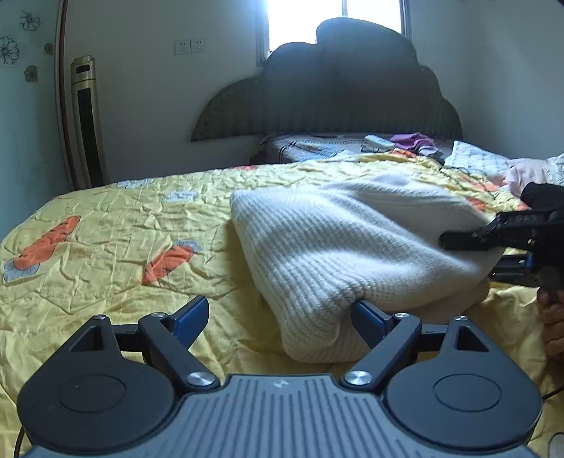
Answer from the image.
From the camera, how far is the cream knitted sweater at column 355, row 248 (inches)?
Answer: about 8.1 inches
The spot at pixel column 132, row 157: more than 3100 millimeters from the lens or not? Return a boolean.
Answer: false
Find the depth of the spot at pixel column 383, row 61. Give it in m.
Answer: about 1.469 meters
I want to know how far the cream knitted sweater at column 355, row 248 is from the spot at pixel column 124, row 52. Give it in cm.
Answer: about 156.6 centimeters
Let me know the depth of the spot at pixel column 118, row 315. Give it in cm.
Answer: about 22.5 centimeters
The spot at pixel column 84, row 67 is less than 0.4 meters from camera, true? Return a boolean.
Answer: false
